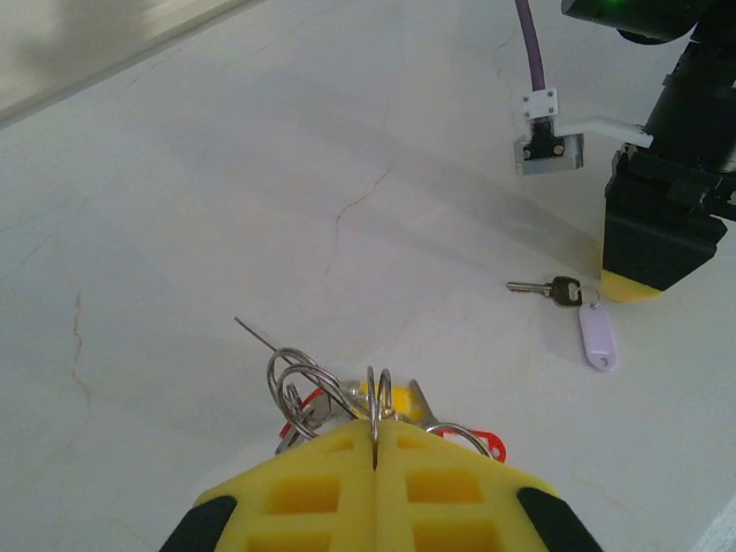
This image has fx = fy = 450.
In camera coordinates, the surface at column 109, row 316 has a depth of 34 centimetres.
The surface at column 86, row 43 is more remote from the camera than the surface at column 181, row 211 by 8 centimetres.
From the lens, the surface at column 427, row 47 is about 46 centimetres away.
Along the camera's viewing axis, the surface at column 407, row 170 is 39 centimetres out.
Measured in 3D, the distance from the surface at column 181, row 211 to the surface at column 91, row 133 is 14 centimetres.
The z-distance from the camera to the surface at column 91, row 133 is 43 centimetres.
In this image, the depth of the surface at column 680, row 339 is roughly 31 centimetres.
